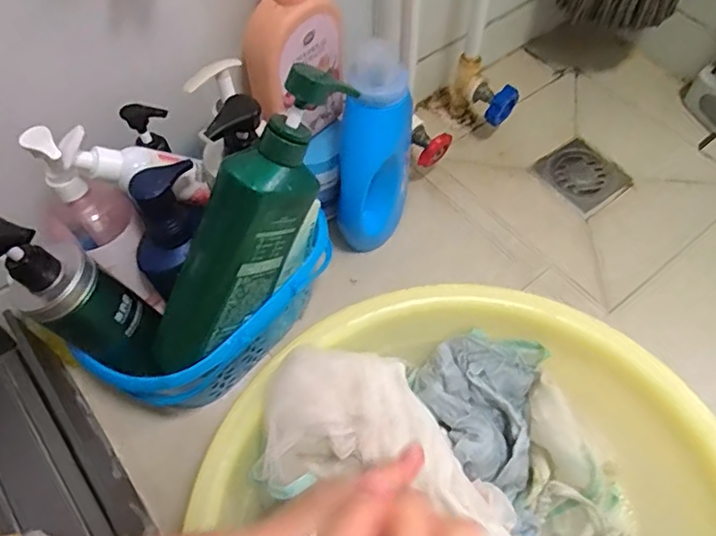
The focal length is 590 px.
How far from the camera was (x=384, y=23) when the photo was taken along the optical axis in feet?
2.06

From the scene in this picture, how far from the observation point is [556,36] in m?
0.93

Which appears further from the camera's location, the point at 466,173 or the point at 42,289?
the point at 466,173

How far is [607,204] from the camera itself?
0.76m

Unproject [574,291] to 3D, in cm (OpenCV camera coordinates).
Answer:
(25.2, 2.7, 68.4)

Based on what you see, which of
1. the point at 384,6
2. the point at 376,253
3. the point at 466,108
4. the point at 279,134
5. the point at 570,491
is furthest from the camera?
the point at 466,108

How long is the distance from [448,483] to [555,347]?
153 millimetres

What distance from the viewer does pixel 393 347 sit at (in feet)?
1.65

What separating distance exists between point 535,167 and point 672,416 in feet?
1.45

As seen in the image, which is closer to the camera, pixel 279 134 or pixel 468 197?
pixel 279 134

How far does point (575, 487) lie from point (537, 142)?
1.654ft

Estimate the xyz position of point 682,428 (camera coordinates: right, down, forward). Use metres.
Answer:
(0.241, 0.119, 0.437)

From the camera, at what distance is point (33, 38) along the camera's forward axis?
0.48 metres

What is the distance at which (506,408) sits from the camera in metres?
0.48

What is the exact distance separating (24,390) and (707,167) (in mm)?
883

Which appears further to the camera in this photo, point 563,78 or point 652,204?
point 563,78

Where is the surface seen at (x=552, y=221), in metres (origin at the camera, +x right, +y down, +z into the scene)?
(0.247, -0.059, 0.744)

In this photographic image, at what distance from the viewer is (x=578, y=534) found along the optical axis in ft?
1.56

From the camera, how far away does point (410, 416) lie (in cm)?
45.1

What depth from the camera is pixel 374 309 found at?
1.561 feet

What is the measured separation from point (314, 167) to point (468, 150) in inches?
10.34

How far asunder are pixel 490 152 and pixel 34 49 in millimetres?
559

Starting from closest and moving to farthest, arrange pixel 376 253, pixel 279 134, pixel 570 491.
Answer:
1. pixel 279 134
2. pixel 570 491
3. pixel 376 253
